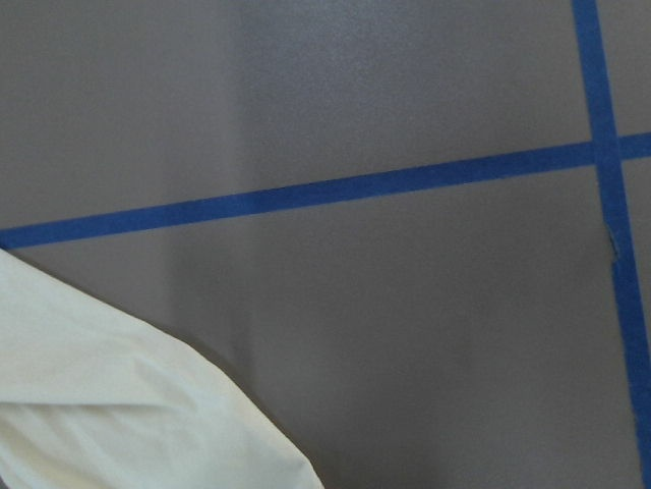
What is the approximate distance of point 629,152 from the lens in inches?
7.63

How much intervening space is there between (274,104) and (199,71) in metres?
0.038

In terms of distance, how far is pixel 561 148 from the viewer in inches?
7.74

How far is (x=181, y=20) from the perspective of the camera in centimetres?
21.4

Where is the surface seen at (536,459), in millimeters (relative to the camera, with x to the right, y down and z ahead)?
(88, 91, 196)

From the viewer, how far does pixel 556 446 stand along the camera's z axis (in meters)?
0.195

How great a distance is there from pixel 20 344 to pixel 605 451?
0.851 feet

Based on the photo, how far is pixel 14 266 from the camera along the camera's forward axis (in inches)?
8.58

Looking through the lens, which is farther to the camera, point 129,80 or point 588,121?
point 129,80

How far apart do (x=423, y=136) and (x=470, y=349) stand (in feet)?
0.306

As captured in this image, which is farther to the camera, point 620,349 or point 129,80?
point 129,80

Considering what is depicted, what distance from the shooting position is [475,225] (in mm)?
200

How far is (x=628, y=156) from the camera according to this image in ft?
0.636

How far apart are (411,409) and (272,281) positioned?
0.267ft

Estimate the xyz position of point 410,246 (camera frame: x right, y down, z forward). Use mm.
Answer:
(36, 1, 202)

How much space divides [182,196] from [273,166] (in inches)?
1.71

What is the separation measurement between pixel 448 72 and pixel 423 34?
0.020 metres

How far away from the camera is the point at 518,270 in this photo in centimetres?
19.8

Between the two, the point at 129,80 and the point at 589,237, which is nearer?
the point at 589,237

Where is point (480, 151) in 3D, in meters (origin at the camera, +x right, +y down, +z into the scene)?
(0.065, -0.039, 0.200)

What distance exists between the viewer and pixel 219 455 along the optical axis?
0.657 feet
